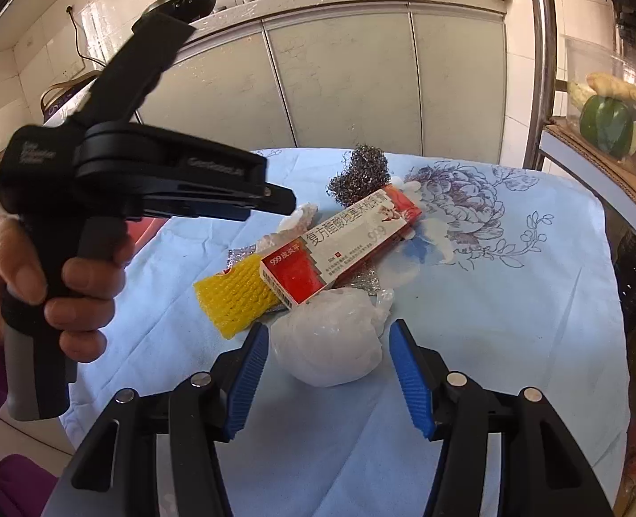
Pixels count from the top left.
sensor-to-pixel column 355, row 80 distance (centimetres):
62.4
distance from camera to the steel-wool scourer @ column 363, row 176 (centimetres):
23.1
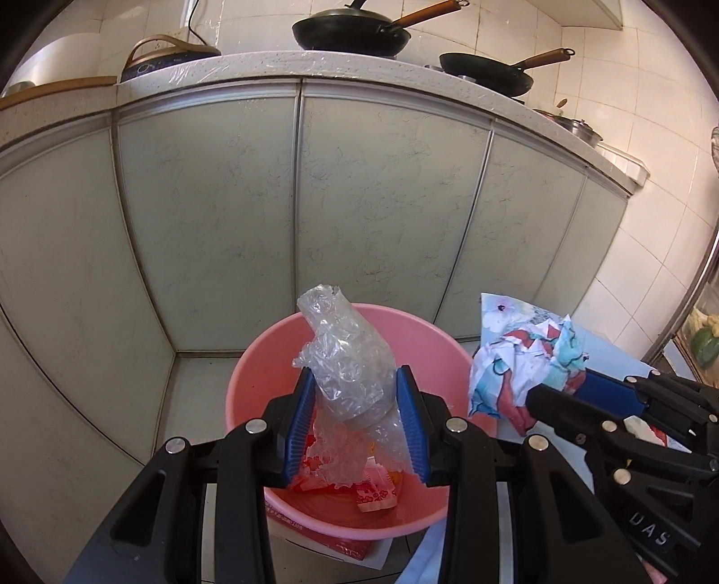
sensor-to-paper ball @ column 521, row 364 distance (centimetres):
12.1
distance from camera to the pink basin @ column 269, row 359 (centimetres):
25.0
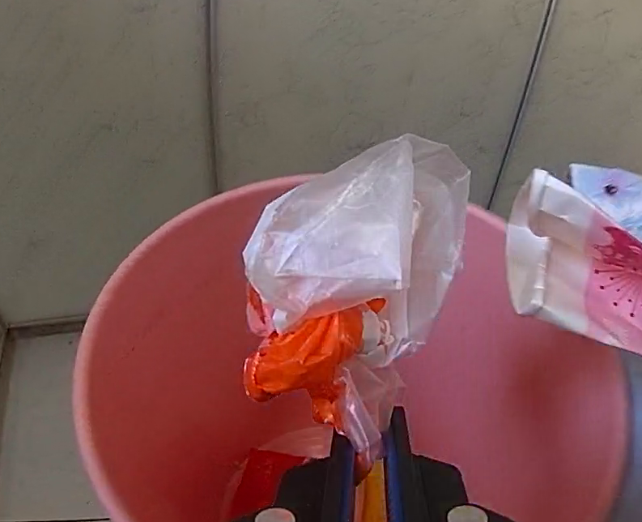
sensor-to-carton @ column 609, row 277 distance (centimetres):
12.3
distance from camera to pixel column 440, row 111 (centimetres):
59.8
